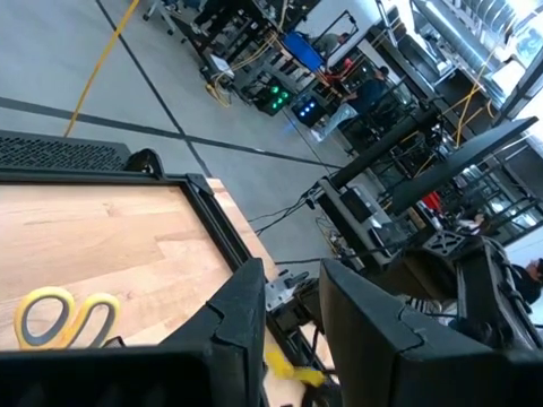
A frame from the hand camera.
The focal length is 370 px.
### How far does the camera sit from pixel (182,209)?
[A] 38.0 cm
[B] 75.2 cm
[B]

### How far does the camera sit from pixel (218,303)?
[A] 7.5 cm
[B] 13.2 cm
[A]

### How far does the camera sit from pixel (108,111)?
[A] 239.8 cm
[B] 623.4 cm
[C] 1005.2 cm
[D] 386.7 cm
[A]

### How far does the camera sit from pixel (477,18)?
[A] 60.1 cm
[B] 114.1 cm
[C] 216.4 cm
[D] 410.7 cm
[D]

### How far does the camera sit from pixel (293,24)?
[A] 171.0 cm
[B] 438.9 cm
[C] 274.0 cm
[B]

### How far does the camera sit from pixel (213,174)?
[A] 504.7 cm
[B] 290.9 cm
[B]

